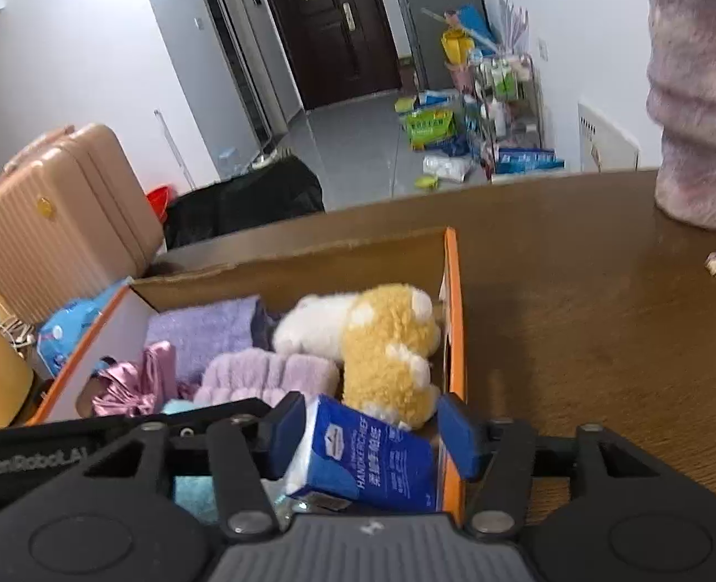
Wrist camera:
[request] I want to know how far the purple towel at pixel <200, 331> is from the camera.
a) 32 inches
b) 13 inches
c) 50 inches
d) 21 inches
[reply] b) 13 inches
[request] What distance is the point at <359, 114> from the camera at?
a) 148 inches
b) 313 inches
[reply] a) 148 inches
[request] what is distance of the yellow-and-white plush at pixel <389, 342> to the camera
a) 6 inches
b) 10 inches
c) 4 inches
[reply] b) 10 inches
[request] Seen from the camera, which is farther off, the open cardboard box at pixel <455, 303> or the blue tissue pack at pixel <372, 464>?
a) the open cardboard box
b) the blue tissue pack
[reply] a) the open cardboard box
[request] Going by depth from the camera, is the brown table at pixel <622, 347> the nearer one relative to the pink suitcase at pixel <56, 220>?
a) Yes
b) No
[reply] a) Yes
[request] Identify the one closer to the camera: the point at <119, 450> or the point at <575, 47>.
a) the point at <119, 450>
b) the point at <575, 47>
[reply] a) the point at <119, 450>
